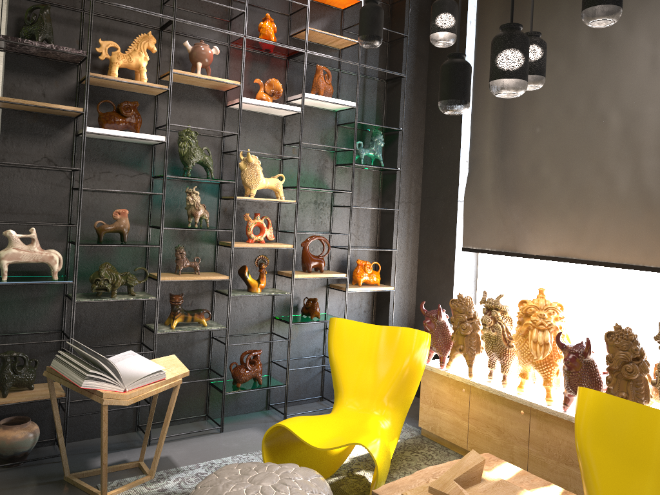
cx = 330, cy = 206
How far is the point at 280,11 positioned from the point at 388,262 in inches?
87.4

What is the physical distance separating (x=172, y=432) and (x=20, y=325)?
4.01 feet

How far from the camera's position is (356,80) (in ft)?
15.9

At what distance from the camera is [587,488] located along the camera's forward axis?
7.23ft

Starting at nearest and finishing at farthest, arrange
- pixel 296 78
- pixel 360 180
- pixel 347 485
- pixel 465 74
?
1. pixel 465 74
2. pixel 347 485
3. pixel 296 78
4. pixel 360 180

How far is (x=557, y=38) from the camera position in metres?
3.97

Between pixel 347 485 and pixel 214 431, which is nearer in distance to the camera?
pixel 347 485

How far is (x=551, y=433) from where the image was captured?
10.4ft

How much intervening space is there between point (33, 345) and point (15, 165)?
1.10 meters

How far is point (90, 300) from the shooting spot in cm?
342

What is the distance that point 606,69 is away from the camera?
3.68m

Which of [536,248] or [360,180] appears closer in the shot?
[536,248]

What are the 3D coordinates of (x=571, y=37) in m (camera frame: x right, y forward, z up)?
(1.65, 3.89, 1.15)

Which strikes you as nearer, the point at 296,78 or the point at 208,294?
the point at 208,294

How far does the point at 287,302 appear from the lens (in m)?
4.49

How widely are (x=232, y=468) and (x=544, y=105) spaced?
122 inches

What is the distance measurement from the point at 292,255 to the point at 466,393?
5.00 ft

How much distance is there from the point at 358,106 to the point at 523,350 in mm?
2462

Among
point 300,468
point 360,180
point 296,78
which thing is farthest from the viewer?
point 360,180

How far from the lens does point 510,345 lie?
3462mm

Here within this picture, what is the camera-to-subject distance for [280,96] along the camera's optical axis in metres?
4.26

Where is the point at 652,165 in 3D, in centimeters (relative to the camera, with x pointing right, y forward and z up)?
(193, 340, 24)

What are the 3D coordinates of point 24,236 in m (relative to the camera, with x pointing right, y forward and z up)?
(-1.77, 3.30, -0.17)
